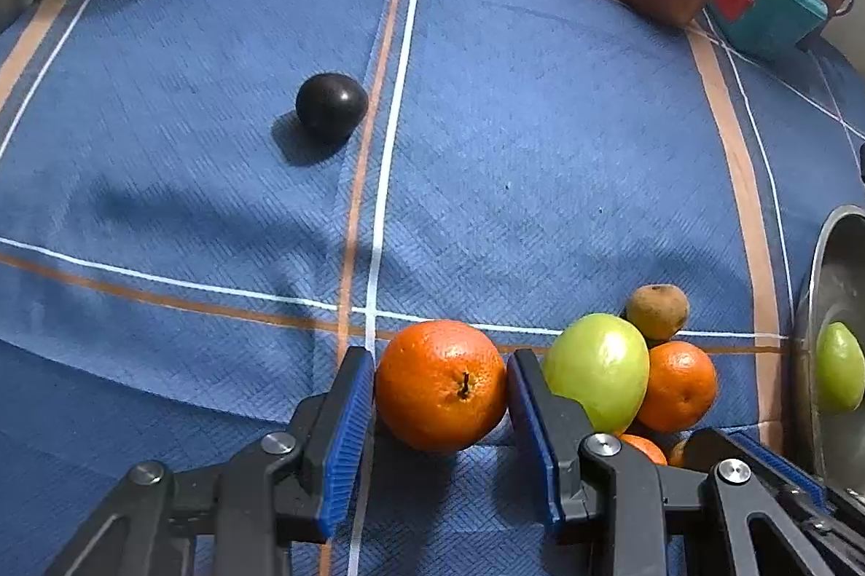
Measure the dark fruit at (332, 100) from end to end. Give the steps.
True size ≈ 2.8 cm
Edge pixels: (308, 133), (350, 78)
Size in the image = √((350 − 308)² + (133 − 78)²) = 69 px
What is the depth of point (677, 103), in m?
0.229
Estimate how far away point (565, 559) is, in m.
0.134
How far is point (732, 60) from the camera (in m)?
0.269
